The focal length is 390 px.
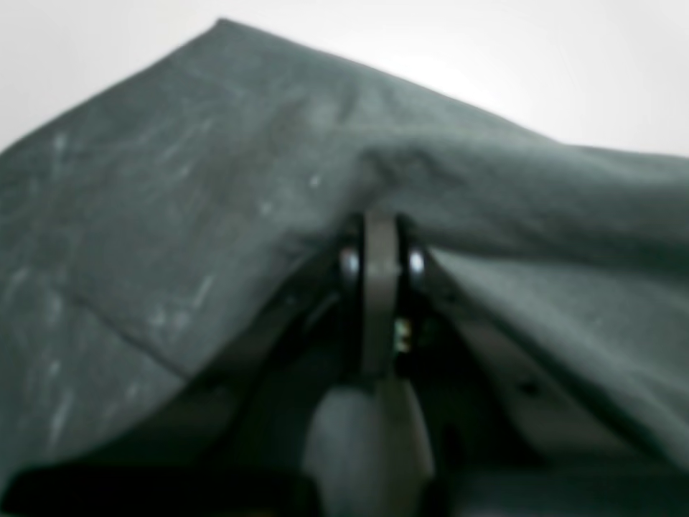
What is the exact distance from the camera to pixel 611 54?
14.0 centimetres

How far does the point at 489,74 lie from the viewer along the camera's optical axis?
14.1 cm

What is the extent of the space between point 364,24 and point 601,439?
149 mm

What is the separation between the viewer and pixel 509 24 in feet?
0.47

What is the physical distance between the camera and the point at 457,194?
0.432 feet

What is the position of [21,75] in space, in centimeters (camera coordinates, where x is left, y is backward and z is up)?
(12.0, -15.2, 6.8)

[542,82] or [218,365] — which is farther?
[542,82]

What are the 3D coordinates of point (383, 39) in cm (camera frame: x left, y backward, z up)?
(-1.5, -14.5, 8.1)

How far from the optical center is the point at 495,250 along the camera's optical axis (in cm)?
13.2

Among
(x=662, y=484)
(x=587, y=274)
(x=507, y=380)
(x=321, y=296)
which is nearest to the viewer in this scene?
(x=662, y=484)

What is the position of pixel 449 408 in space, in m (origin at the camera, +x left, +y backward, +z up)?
(-0.021, -0.078, -0.030)

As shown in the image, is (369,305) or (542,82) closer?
(369,305)

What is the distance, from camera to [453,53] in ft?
0.47

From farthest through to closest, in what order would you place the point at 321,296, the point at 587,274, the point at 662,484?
1. the point at 587,274
2. the point at 321,296
3. the point at 662,484

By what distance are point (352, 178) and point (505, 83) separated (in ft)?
0.22

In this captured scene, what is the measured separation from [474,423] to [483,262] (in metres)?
0.07

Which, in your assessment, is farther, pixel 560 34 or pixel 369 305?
pixel 560 34

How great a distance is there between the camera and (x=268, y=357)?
2.72 inches

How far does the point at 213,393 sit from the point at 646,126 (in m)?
0.16

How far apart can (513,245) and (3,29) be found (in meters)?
0.21

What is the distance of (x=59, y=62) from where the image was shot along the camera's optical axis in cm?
15.3

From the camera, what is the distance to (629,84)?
13.7 centimetres

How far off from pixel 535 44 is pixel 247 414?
15.8cm
